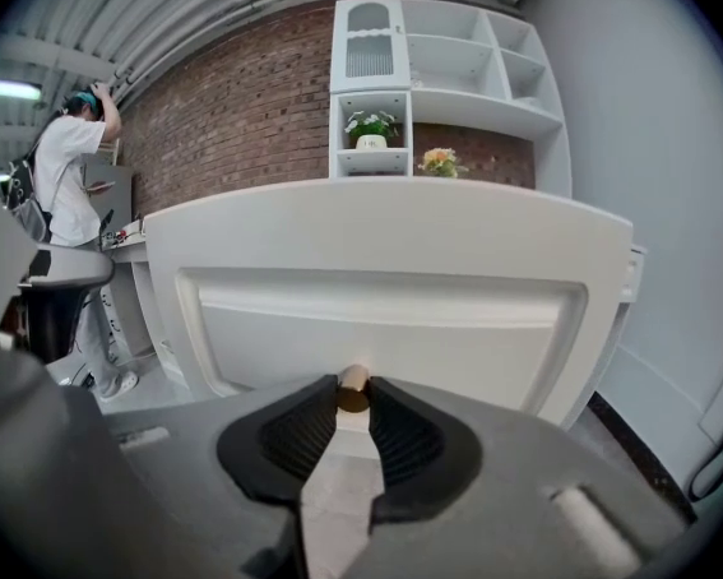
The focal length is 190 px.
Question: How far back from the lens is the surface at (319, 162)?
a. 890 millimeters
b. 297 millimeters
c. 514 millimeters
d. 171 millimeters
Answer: a

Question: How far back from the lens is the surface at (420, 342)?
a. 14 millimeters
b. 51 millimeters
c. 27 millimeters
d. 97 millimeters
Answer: d

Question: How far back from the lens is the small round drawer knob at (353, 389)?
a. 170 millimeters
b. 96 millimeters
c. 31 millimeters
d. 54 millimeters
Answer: b

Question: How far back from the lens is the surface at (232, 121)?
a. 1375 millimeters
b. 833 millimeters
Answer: b

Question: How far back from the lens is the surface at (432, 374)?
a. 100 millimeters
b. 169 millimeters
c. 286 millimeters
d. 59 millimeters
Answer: a

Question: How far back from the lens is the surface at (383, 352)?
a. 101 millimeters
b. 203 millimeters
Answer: a

